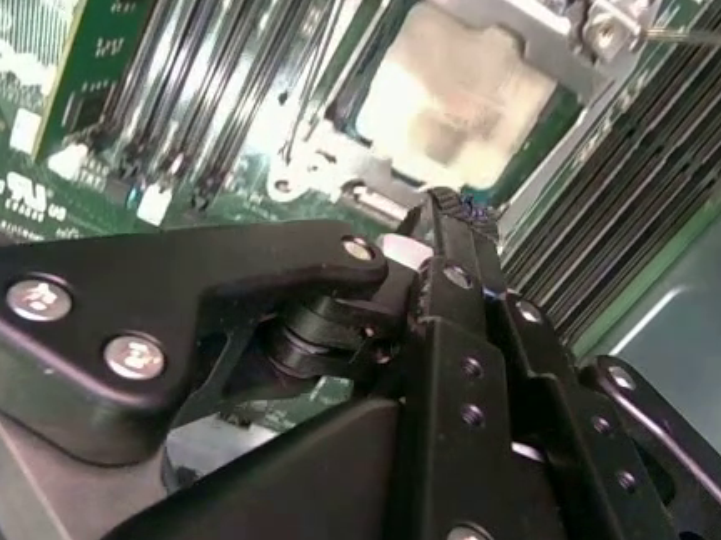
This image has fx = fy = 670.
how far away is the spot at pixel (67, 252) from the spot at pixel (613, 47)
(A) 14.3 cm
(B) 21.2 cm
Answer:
A
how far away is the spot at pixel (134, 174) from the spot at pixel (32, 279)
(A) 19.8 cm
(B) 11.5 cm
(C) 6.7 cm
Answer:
B
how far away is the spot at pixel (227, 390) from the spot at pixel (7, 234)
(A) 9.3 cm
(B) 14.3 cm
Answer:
B
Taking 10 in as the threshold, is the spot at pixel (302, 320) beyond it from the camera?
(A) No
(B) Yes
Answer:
A
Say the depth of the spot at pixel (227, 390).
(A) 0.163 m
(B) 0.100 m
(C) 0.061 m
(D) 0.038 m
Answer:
B
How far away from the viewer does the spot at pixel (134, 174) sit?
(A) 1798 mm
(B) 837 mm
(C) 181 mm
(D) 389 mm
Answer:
C
